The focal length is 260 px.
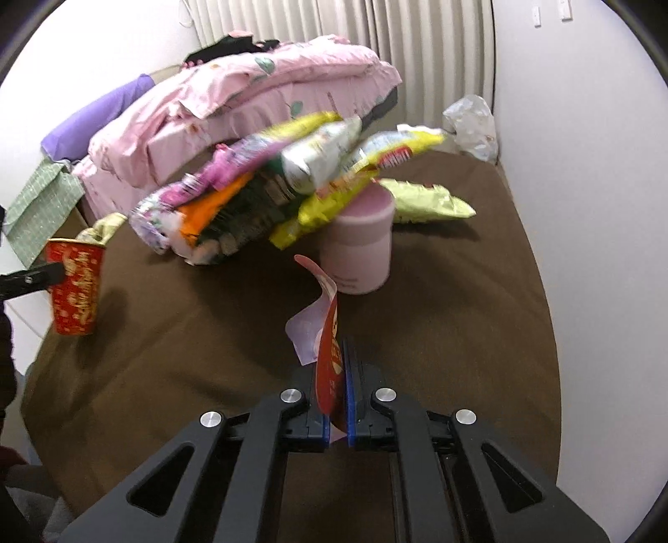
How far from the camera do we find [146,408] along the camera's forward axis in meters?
0.131

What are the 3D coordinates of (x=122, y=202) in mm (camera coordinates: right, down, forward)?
(-969, -356, 845)

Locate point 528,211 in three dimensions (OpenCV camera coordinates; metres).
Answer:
(0.773, -0.275, 0.788)

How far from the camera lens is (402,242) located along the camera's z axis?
0.708 ft

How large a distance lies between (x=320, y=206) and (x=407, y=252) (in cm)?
10.6

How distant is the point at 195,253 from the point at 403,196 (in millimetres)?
188

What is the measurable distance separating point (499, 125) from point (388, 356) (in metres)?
1.823

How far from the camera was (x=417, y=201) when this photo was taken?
214 mm

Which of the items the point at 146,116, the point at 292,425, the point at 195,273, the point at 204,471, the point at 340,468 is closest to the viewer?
the point at 204,471

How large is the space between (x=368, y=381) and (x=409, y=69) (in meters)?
2.158

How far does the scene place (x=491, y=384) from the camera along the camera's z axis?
133 millimetres

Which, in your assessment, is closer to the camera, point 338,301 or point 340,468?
point 340,468

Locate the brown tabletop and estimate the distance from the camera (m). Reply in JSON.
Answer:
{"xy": [459, 334], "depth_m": 0.158}

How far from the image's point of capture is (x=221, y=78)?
13.68 inches

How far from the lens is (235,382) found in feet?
0.479

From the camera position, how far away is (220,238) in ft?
0.644

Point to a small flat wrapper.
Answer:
(328, 334)

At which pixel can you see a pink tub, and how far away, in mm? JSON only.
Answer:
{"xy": [359, 247], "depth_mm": 155}

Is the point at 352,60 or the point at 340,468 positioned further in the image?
the point at 352,60

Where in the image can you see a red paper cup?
[75,288]

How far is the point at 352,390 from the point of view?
0.082 metres
